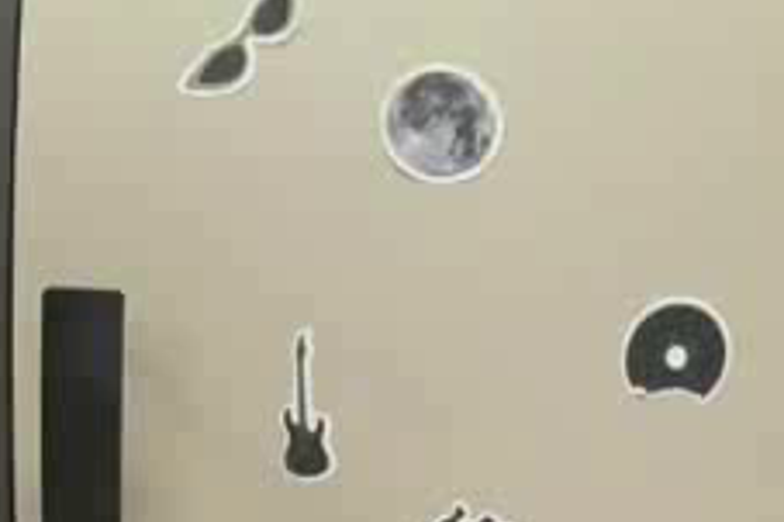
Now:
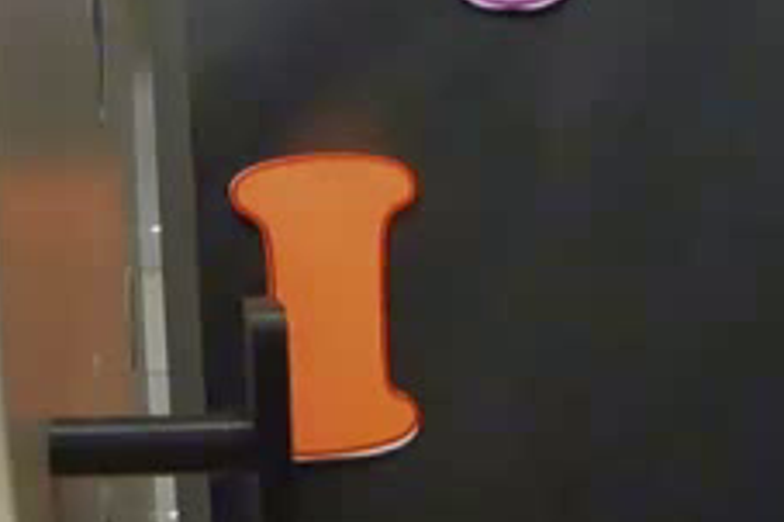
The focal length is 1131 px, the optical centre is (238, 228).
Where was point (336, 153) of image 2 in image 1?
hidden
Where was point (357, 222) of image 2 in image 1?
hidden
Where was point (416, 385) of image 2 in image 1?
out of view
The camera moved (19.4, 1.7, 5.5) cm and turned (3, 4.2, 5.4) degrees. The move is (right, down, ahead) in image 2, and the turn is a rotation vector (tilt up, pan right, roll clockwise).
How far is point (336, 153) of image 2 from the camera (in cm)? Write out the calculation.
Match in image 1: hidden, so can't triangulate
Depth ≈ 88.5 cm
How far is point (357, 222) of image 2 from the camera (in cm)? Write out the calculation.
Match in image 1: hidden, so can't triangulate
Depth ≈ 88.1 cm
